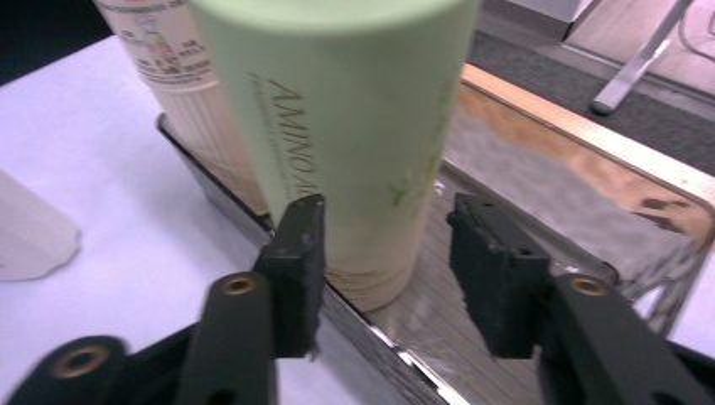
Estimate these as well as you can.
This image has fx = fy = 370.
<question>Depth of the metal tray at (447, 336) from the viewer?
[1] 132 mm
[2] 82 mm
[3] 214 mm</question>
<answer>[3] 214 mm</answer>
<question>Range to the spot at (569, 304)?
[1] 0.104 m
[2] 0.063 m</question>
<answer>[2] 0.063 m</answer>
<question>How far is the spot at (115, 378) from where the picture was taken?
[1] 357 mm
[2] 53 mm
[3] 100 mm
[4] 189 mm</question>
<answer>[2] 53 mm</answer>
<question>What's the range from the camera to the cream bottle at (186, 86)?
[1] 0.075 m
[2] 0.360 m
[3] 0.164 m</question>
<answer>[3] 0.164 m</answer>
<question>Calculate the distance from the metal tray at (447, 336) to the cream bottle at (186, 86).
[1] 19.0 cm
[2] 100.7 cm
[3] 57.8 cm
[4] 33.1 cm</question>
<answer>[1] 19.0 cm</answer>
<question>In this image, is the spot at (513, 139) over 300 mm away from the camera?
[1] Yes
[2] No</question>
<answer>[2] No</answer>
